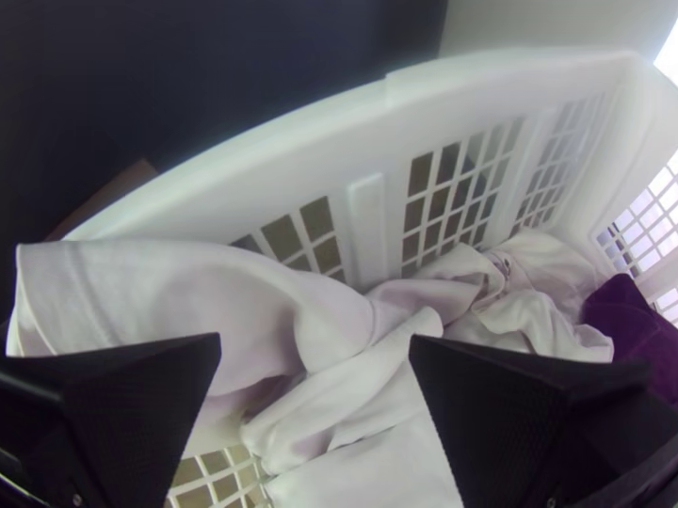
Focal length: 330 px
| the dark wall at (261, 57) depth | 59.7 cm |
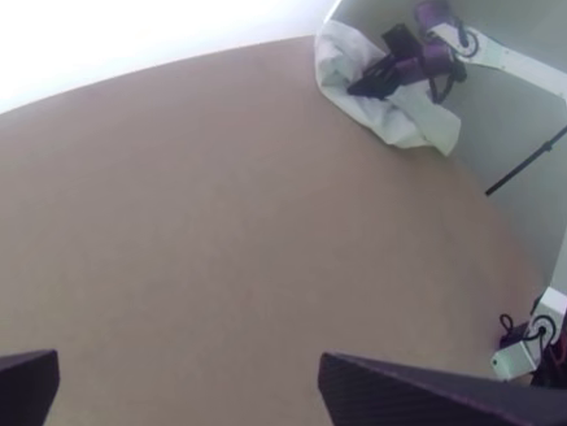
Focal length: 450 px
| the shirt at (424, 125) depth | 81.6 cm |
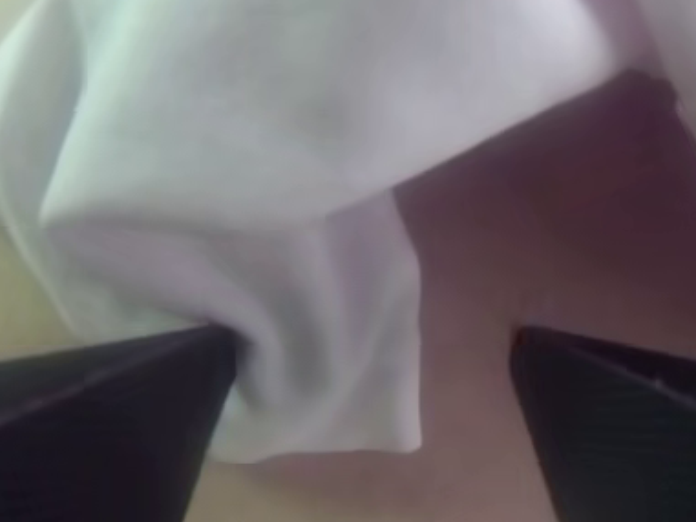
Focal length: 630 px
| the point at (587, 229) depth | 14.0 cm |
